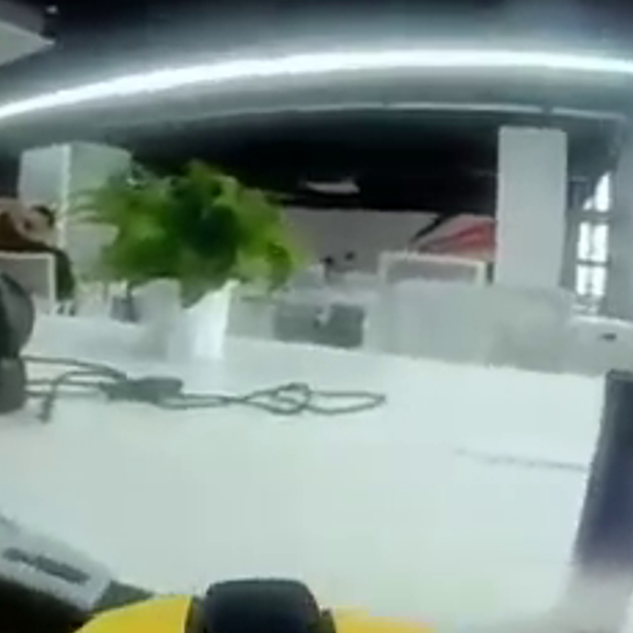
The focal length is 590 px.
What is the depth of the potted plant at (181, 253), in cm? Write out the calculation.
Real span ≈ 26.3 cm
Edge pixels: (131, 287), (268, 196)
Apparent span = √((268 − 131)² + (287 − 196)²) = 164 px
Distance = focal length × real span / apparent span = 590 × 26.3 / 164 = 94.6 cm
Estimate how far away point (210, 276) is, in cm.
90.5
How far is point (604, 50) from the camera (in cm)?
323.3
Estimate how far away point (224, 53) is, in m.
3.908
